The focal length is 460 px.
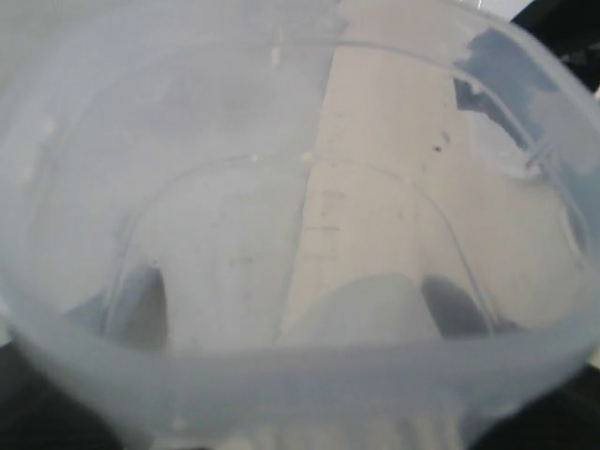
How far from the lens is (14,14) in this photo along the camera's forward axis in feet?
1.428
